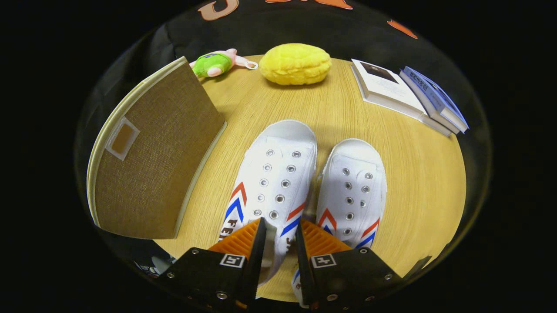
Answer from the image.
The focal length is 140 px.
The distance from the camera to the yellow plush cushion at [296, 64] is 207 mm.
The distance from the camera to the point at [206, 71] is 311 mm.
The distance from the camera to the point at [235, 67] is 395 mm.
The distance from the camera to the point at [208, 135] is 207 mm.
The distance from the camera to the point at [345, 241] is 111 mm.
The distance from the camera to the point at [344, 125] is 229 mm.
